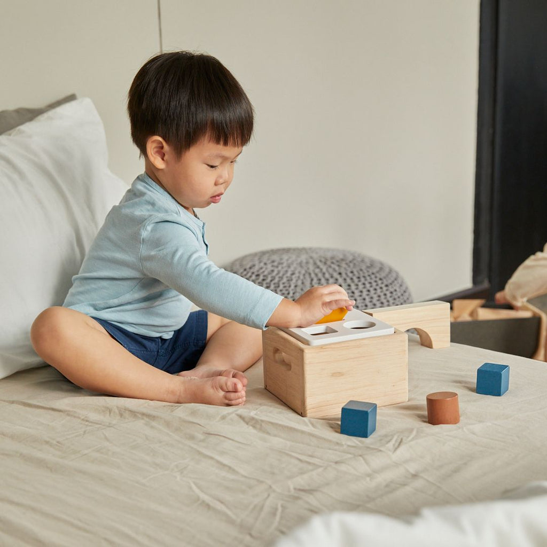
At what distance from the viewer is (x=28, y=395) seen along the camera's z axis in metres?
0.95

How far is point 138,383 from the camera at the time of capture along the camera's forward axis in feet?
3.04

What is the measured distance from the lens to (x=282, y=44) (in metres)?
1.74

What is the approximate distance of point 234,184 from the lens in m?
1.72

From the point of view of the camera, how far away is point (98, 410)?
0.87 m

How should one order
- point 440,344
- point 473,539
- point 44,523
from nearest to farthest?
1. point 473,539
2. point 44,523
3. point 440,344

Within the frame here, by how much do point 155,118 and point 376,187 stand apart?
1.18m

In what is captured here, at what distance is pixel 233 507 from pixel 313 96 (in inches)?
56.0

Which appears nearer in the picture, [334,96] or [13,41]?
[13,41]

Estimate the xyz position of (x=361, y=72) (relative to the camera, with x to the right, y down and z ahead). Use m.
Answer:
(0.26, -0.59, 1.96)

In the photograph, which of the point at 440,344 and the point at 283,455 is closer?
the point at 283,455

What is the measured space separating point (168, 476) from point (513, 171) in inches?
86.2

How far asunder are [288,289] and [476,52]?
135 cm

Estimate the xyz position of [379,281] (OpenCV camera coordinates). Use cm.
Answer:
(25, 2, 159)

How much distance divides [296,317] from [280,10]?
3.56ft

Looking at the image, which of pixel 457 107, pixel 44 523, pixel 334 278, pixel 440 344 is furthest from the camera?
pixel 457 107

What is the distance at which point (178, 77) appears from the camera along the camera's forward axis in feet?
3.28

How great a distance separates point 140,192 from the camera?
1.05m

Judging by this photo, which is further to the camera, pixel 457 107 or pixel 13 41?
pixel 457 107

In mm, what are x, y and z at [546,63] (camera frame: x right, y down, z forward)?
(1009, -776, 2479)

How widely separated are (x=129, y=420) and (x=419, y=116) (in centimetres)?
164

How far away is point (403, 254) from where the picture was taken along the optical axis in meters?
2.23

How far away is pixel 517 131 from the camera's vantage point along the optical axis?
2518mm
